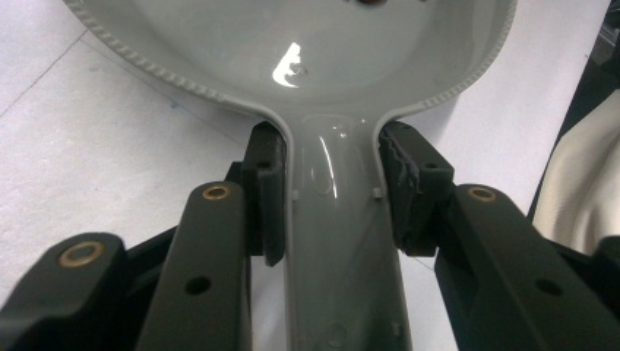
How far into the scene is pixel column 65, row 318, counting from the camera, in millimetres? 45
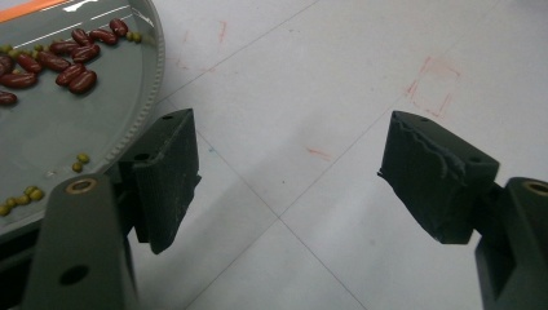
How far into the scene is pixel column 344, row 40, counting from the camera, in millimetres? 190
